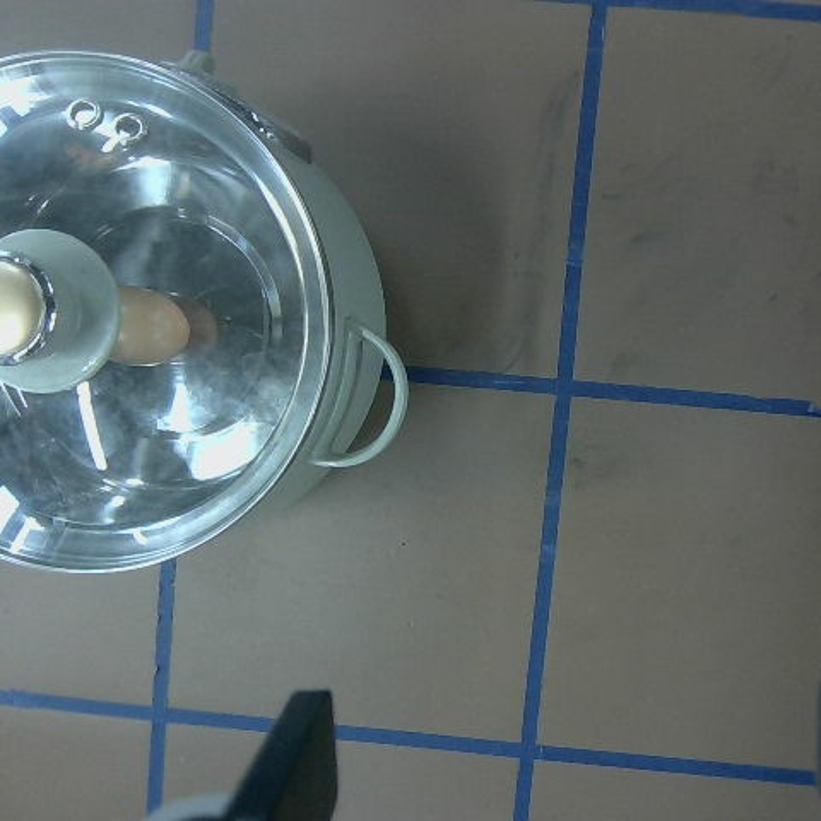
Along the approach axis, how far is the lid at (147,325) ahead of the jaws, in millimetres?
263 millimetres.
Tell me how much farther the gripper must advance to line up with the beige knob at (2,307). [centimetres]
15.2 centimetres.
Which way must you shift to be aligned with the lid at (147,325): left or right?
Left.
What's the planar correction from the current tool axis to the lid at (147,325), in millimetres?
Left by 203 millimetres and up by 79 millimetres.
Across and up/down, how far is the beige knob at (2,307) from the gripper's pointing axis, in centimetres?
Left by 20.8 centimetres and up by 8.5 centimetres.
